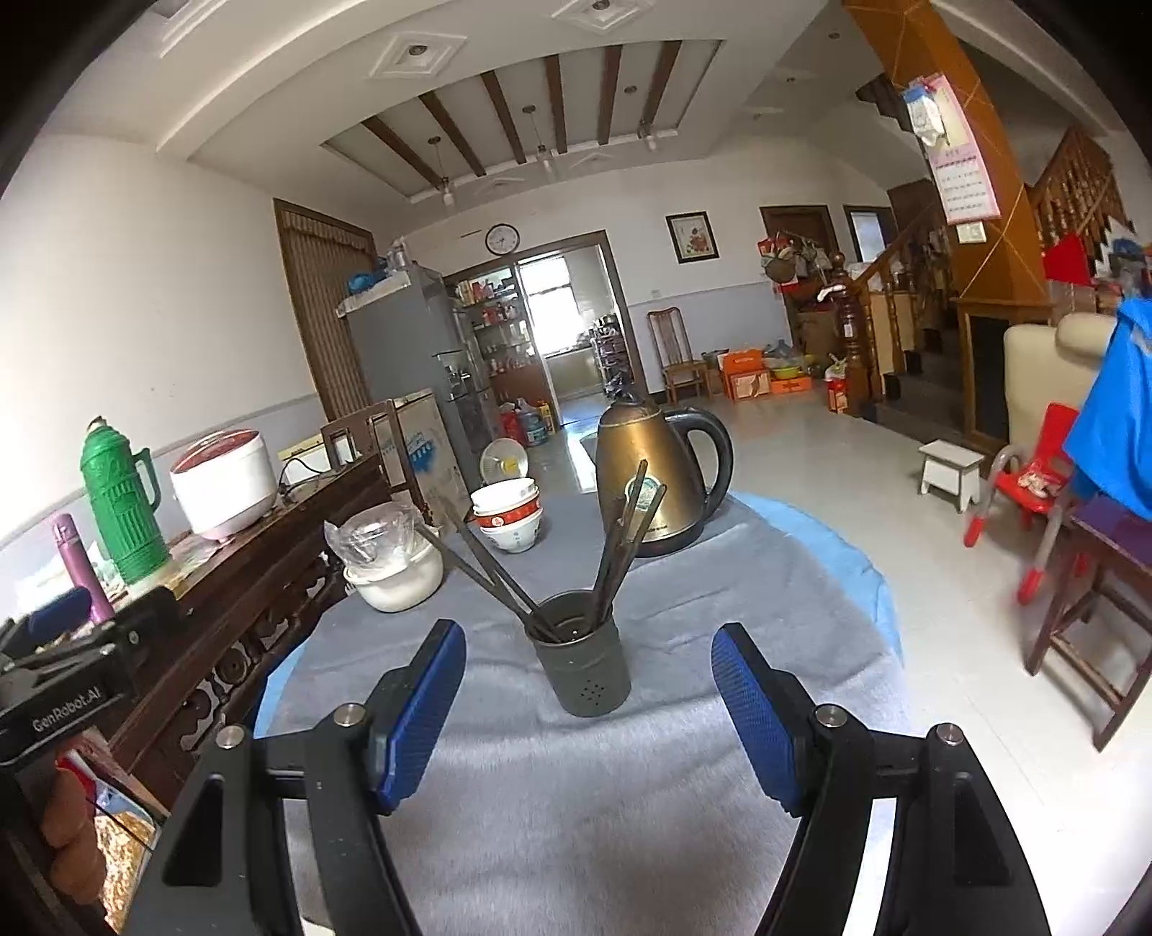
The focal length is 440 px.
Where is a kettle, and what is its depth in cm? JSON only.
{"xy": [633, 430], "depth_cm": 60.5}
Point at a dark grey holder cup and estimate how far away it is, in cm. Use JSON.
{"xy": [585, 671], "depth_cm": 36.9}
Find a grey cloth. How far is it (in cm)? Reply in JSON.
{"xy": [633, 820], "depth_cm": 27.6}
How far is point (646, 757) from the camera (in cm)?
33.2
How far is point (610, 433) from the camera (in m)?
0.621
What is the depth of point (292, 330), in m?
2.121
